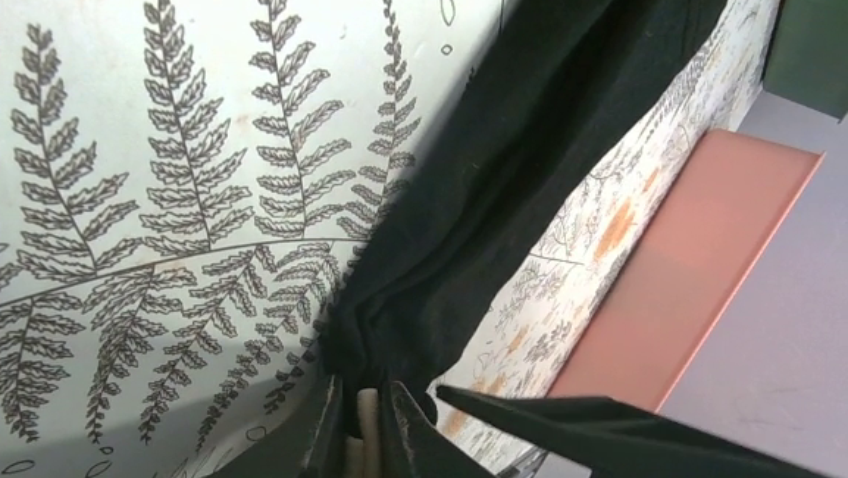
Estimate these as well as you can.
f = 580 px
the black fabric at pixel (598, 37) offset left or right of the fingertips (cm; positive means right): 6.1
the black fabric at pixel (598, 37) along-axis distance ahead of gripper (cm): 6.9
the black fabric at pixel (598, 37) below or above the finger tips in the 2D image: above
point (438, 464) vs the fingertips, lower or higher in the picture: lower
